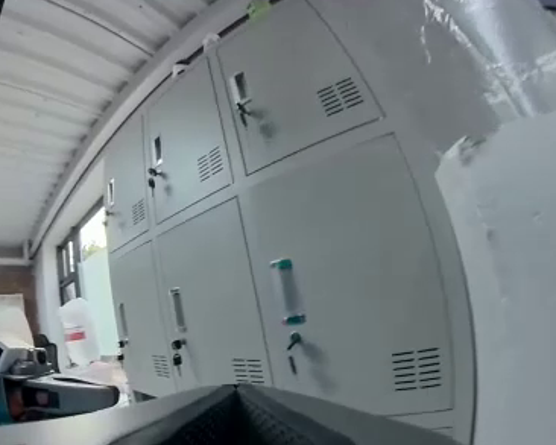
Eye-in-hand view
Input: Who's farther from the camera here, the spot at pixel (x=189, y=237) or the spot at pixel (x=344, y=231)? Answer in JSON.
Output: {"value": "spot at pixel (x=189, y=237)"}
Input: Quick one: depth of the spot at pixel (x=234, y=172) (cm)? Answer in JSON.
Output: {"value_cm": 46.7}
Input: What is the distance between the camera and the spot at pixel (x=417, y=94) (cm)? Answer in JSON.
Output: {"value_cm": 34.4}
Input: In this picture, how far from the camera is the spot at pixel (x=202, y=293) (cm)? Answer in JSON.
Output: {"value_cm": 45.3}
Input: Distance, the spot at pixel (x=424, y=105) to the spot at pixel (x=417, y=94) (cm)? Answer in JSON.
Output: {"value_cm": 2.3}
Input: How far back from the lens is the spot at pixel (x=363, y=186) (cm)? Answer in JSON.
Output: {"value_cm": 35.5}
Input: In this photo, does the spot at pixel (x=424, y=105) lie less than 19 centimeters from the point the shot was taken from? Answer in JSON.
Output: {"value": false}
